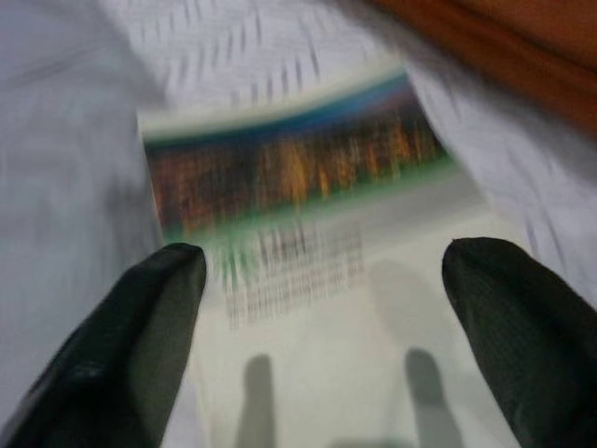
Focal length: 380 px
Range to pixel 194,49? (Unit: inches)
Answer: roughly 11.9in
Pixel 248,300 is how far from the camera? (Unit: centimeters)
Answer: roughly 20.3cm
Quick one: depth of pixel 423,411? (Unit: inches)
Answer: roughly 7.0in
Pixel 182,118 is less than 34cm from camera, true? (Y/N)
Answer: Y
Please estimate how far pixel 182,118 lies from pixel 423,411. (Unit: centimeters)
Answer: roughly 23.3cm
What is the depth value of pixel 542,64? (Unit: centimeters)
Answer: roughly 20.8cm
